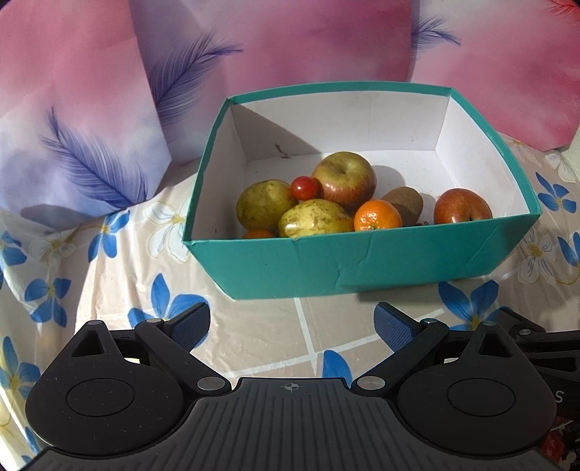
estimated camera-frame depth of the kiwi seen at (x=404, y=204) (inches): 9.7
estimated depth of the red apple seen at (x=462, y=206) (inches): 8.7
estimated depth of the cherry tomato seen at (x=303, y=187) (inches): 10.0
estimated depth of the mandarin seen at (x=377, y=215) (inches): 8.6
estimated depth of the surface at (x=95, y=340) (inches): 2.9
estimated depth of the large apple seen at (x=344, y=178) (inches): 9.9
